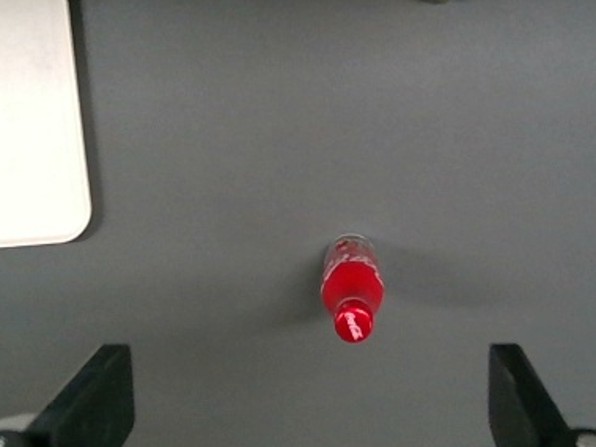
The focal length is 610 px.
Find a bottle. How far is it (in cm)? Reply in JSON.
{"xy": [351, 280], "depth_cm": 47.4}
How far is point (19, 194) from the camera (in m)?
0.605
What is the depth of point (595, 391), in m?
0.623
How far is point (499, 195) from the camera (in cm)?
60.9
